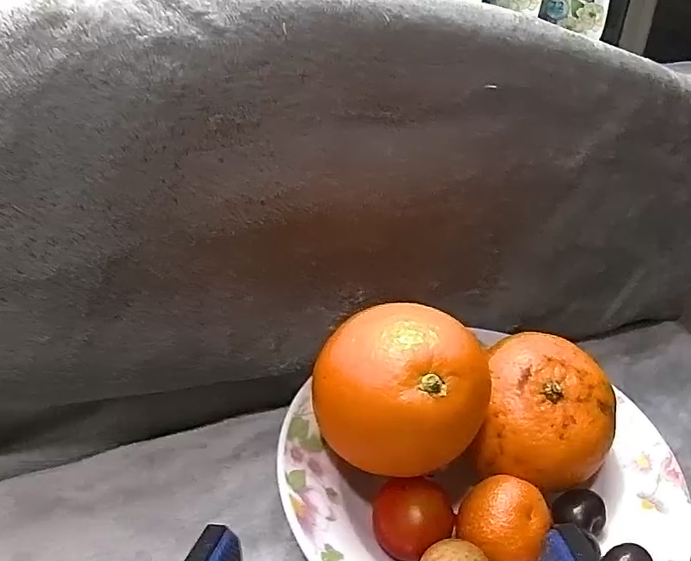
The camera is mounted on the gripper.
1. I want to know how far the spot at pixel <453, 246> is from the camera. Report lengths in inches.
Approx. 9.7 in
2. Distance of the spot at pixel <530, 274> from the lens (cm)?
Approx. 28.1 cm
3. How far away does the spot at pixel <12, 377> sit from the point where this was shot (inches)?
Approx. 6.9 in
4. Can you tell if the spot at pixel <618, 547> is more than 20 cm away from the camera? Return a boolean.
False
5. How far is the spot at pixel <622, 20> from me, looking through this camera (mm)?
Approx. 1121 mm
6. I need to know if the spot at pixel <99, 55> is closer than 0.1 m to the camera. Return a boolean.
False
